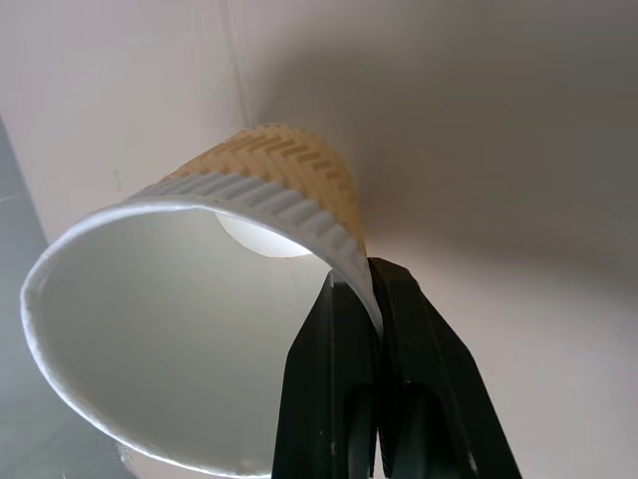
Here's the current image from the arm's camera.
Give me the depth of pixel 277,255. Roughly is fine.

16 cm

Give the depth of pixel 208,280 relative to the camera. Roughly is fine.

14 cm

camera to pixel 62,375 distance pls
Roughly is fine.

8 cm

Which is closer: pixel 341,78, pixel 227,57?

Pixel 341,78

Work out how far pixel 377,102 is from the camera's viewpoint. Roughly is fine.

15 cm

Quick one: depth of pixel 335,33? Roughly is fine.

15 cm

need distance pixel 227,57 to pixel 377,102
Roughly is fine.

8 cm

